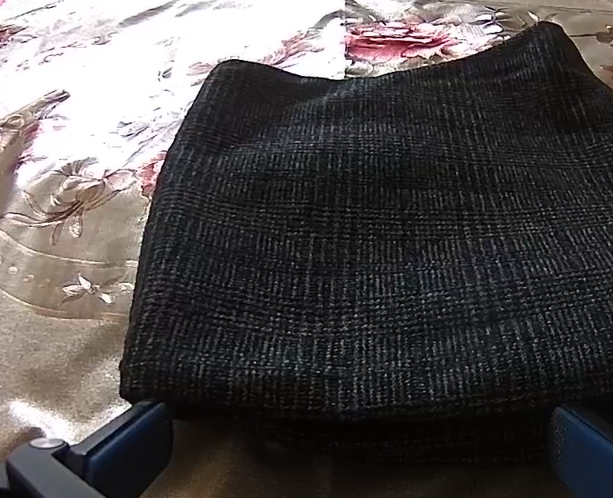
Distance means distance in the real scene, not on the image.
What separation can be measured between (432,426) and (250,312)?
64 mm

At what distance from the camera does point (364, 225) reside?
212 mm

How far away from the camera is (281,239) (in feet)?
0.677

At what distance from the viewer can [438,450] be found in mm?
163

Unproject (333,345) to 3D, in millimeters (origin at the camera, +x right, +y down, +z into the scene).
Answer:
(8, 28, 174)

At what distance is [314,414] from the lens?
0.515ft

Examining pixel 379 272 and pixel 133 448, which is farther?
pixel 379 272

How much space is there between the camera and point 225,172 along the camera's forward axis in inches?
8.92

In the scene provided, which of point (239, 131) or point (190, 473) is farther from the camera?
point (239, 131)

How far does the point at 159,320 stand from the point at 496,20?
1.348ft

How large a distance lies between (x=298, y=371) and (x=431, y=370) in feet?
0.122

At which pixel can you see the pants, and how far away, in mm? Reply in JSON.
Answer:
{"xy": [418, 233], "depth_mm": 209}

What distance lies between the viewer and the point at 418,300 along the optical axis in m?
0.184

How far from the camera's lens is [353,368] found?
166mm

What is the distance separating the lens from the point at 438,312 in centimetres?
17.8

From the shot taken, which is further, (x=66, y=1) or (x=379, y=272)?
(x=66, y=1)

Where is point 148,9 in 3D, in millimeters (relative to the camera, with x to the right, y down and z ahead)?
(-189, -280, 645)

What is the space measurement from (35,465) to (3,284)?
8.74 inches
